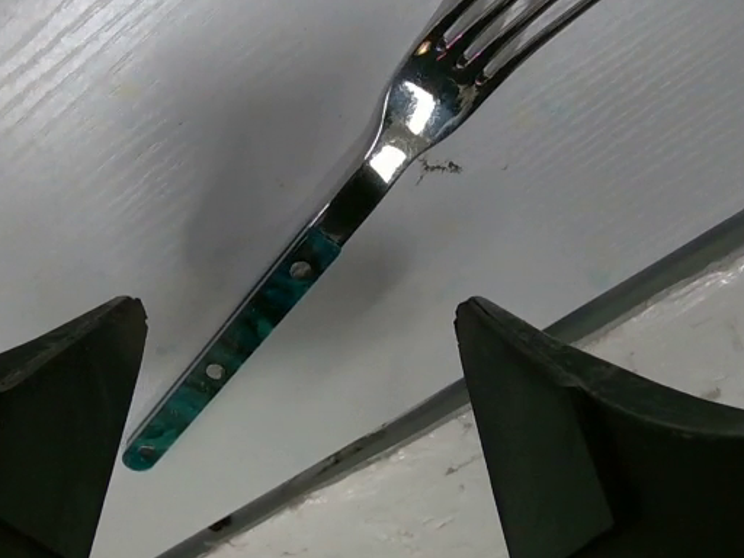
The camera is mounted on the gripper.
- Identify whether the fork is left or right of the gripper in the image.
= right
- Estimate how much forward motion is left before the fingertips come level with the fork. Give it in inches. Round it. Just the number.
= 2
